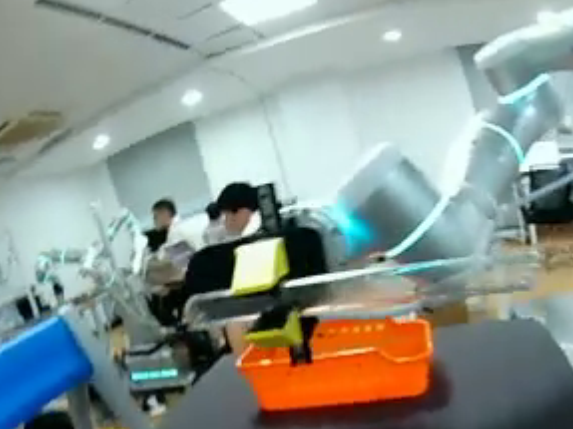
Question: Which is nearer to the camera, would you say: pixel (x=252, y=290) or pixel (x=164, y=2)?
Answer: Pixel (x=252, y=290), it seems.

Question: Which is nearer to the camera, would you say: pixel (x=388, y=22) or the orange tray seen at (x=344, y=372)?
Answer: The orange tray seen at (x=344, y=372), it seems.

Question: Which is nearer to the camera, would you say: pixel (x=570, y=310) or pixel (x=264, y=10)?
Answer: Pixel (x=570, y=310), it seems.

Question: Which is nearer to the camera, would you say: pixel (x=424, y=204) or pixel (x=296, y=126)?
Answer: Pixel (x=424, y=204), it seems.

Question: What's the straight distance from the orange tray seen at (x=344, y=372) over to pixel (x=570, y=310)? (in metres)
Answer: They're about 2.34 metres apart.

